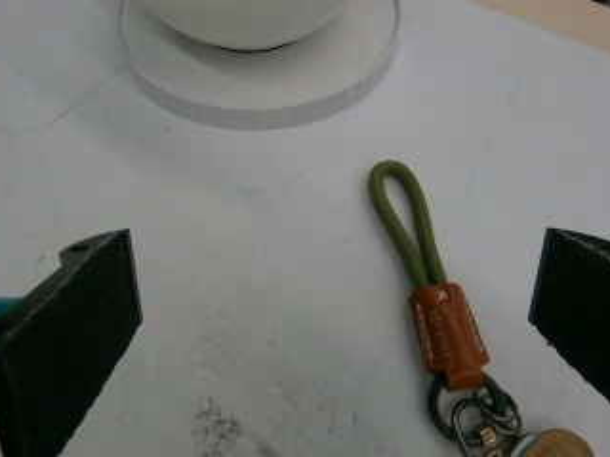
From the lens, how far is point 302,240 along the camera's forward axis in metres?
0.189

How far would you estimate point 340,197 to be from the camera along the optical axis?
201 millimetres

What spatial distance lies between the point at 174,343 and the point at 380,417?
8.5cm

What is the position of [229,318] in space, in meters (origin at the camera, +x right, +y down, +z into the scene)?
(-0.031, 0.038, 0.171)

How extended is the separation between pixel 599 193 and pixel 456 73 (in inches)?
3.89

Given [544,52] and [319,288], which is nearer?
[319,288]

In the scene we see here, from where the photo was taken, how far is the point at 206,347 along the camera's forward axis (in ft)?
0.542

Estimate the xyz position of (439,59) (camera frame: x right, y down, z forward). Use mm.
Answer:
(79, -100, 247)

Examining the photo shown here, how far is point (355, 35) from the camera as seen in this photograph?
23.6cm

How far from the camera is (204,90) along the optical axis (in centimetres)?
21.2

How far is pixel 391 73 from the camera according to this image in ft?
0.787

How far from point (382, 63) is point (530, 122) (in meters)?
0.086

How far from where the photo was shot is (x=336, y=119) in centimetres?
22.3

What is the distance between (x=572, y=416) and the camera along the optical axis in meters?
0.159

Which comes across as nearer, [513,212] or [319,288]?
[319,288]

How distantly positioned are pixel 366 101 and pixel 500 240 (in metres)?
0.101

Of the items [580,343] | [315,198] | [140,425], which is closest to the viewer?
[580,343]

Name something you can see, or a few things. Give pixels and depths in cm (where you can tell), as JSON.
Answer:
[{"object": "olive cord keychain", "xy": [441, 315]}, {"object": "white bowl stand", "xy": [267, 86], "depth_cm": 21.4}]
